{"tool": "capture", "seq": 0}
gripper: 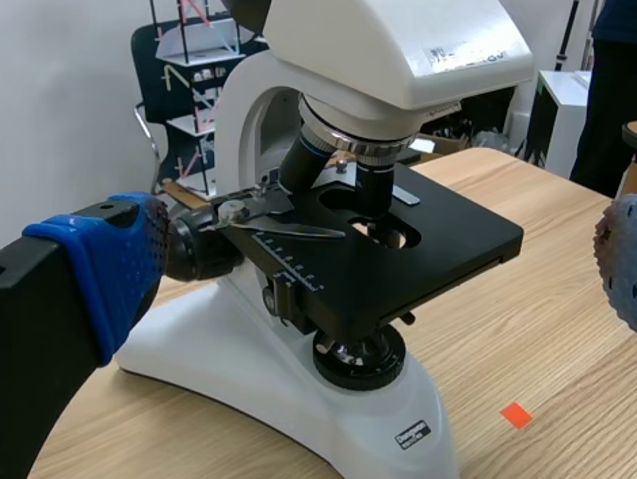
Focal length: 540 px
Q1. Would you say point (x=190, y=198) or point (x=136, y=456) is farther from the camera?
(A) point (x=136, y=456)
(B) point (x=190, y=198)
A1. B

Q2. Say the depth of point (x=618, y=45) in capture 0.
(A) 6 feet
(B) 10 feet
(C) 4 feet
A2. C

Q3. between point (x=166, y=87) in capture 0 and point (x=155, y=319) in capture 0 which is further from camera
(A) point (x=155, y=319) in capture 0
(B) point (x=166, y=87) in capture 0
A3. B

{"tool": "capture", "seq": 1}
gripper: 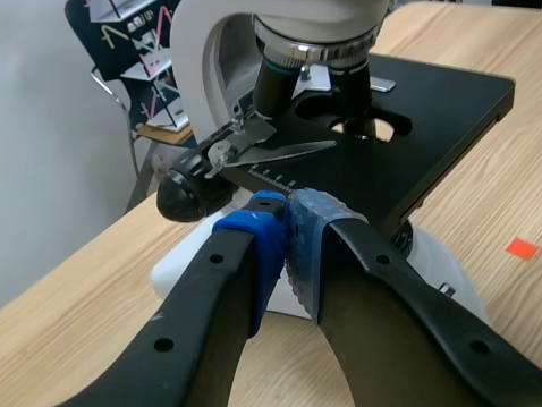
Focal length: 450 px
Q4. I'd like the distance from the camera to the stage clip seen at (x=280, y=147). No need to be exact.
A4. 1 foot

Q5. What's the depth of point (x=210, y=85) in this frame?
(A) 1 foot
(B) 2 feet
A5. A

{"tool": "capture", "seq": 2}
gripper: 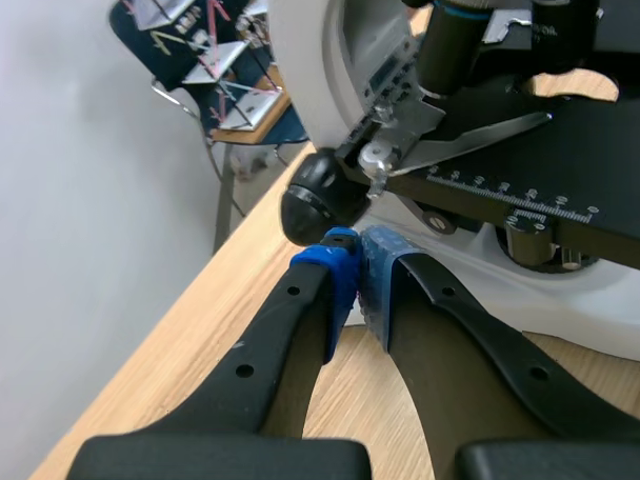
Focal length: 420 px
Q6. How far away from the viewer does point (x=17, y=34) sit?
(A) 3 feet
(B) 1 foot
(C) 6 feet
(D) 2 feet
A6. A

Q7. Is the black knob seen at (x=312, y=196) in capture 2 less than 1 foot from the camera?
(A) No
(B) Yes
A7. B

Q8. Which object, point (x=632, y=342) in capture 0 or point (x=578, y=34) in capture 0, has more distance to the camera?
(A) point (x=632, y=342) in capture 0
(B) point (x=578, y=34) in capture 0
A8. B

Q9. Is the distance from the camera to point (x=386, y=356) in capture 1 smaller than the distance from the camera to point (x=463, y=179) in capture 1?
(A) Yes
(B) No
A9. A

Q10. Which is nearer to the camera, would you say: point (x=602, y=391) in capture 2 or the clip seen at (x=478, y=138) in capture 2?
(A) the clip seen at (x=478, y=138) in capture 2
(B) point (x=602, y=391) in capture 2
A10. A

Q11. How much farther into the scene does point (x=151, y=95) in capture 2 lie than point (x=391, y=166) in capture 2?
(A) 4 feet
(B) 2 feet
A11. A

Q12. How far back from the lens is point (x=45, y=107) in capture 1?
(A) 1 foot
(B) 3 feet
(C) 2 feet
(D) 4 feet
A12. D

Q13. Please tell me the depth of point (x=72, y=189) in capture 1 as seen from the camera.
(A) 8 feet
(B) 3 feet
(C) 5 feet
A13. C

